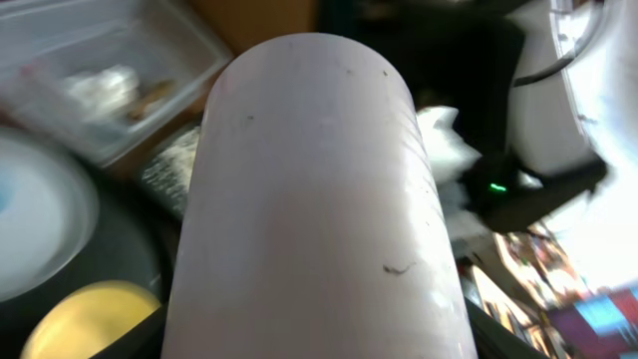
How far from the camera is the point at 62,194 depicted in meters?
0.392

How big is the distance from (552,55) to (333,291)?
0.306 meters

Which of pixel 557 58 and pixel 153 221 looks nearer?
pixel 557 58

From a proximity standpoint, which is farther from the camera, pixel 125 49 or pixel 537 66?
pixel 125 49

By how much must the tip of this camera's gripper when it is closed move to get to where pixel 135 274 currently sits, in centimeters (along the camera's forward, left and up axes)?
(31.9, 23.8, -8.8)

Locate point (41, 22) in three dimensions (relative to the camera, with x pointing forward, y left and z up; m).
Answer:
(0.428, 0.372, 0.211)

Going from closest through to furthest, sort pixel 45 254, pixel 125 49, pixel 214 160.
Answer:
pixel 214 160
pixel 45 254
pixel 125 49

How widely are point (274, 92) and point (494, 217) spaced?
35.6 cm

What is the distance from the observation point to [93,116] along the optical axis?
445 millimetres

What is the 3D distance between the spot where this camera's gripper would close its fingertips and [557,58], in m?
0.292

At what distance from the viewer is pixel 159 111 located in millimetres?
558

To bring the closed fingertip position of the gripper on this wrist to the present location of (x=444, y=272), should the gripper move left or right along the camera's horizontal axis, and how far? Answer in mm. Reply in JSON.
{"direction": "right", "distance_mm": 25}

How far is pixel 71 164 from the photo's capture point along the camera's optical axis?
416 mm

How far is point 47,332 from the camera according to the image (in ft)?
1.016

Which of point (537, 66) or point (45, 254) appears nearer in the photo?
point (537, 66)

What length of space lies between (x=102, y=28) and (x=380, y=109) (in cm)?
68.1

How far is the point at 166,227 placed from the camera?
47.7 centimetres

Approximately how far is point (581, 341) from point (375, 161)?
6.732 feet

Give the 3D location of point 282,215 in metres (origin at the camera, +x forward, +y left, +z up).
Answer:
(0.060, 0.007, -0.007)

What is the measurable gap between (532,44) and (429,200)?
26.0 cm

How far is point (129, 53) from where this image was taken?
0.595m

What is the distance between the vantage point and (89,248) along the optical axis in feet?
1.284

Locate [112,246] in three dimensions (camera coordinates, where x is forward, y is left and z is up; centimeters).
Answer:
(41.2, 26.6, -8.5)

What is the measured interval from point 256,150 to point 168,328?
0.041 m

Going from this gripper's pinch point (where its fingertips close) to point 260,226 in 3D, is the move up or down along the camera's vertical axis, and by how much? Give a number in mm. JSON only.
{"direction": "up", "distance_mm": 25}

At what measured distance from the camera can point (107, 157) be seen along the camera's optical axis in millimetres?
460

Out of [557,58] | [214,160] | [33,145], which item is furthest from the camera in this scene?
[33,145]
